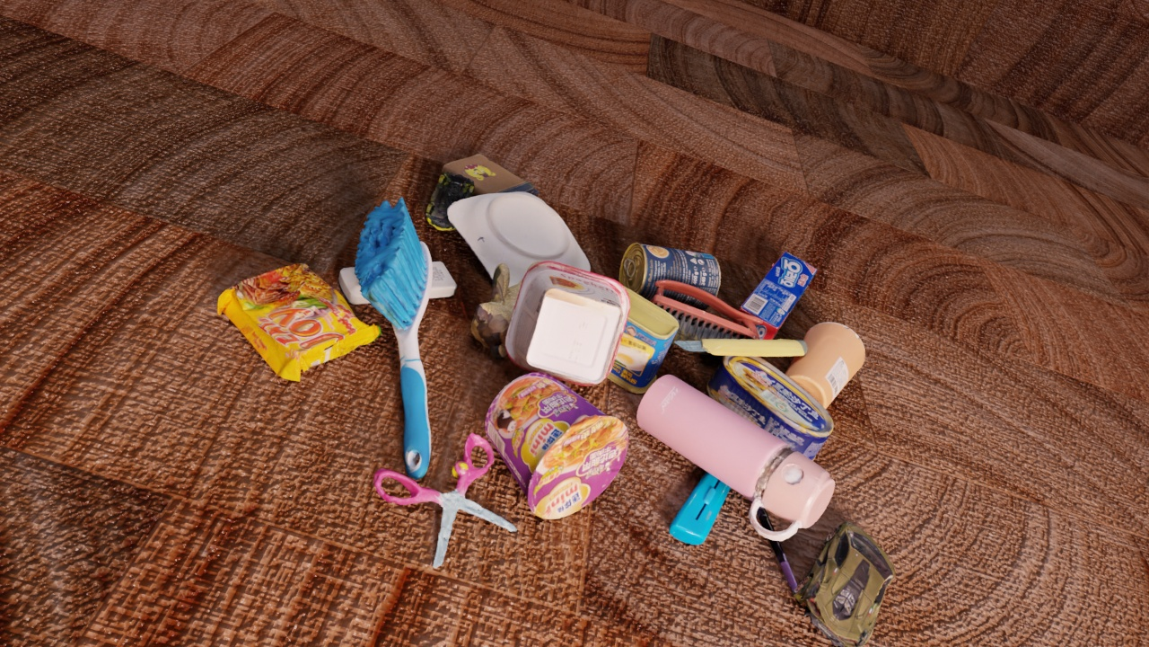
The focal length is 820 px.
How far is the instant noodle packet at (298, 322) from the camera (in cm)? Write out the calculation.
Edge pixels: (217, 300), (379, 333)
Actual span parallel to the image plane ≈ 16.3 cm
Span in pixels = √((379 − 217)² + (333 − 300)²) = 165 px
Depth = focal length × actual span / span in pixels = 820 × 16.3 / 165 = 81.0 cm
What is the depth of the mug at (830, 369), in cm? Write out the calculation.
Edge pixels: (850, 328), (801, 387)
Actual span parallel to the image plane ≈ 9.3 cm
Span in pixels = √((850 − 801)² + (387 − 328)²) = 77 px
Depth = focal length × actual span / span in pixels = 820 × 9.3 / 77 = 99.0 cm
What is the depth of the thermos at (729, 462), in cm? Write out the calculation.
Edge pixels: (644, 392), (817, 521)
Actual span parallel to the image plane ≈ 21.0 cm
Span in pixels = √((817 − 644)² + (521 − 392)²) = 216 px
Depth = focal length × actual span / span in pixels = 820 × 21.0 / 216 = 79.7 cm
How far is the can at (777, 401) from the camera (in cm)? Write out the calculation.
Edge pixels: (719, 367), (829, 436)
Actual span parallel to the image plane ≈ 14.6 cm
Span in pixels = √((829 − 719)² + (436 − 367)²) = 130 px
Depth = focal length × actual span / span in pixels = 820 × 14.6 / 130 = 92.1 cm
